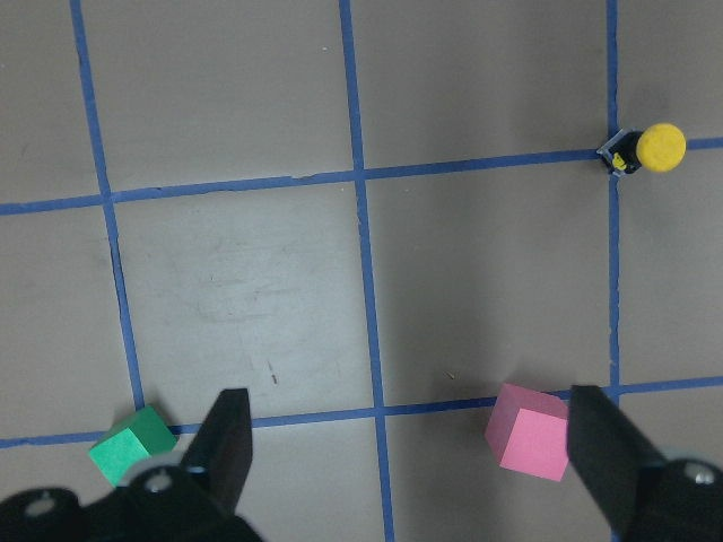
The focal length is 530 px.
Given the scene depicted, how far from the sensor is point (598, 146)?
498 millimetres

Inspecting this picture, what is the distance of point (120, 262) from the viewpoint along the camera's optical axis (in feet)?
1.67

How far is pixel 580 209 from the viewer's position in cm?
50.7

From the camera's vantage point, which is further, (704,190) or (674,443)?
(674,443)

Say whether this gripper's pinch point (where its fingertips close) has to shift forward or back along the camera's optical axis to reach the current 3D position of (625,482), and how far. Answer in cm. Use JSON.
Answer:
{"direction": "back", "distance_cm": 4.8}

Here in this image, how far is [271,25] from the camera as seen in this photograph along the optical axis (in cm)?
47.5

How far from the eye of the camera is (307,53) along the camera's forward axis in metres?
0.48

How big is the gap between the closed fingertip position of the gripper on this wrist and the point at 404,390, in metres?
0.39

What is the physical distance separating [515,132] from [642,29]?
0.14m

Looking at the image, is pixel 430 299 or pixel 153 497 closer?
pixel 153 497

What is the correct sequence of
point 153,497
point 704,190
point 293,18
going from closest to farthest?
1. point 153,497
2. point 293,18
3. point 704,190

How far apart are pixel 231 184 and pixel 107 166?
0.12 metres

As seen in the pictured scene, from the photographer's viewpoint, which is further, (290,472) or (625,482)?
(290,472)

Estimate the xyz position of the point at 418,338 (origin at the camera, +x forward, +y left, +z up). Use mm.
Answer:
(525, -48, -69)

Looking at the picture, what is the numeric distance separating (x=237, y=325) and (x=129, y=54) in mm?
269

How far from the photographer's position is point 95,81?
0.48m

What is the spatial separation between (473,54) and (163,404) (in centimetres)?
45.3

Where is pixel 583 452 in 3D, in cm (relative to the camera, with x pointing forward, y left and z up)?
(13.4, -5.4, -4.6)

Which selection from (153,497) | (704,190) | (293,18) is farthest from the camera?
(704,190)

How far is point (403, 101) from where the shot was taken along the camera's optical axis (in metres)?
0.49

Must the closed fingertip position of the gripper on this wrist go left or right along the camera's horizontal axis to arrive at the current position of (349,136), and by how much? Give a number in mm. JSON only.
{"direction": "left", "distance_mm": 31}

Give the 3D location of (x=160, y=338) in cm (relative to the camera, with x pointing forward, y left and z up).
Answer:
(52.1, 20.7, -6.8)

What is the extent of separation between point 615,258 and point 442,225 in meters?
0.17

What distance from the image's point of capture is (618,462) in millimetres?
114

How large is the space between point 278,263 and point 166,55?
214 mm

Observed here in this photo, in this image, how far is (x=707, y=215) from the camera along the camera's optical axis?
510mm

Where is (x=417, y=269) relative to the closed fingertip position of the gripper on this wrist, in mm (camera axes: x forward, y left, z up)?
(355, -34, 38)
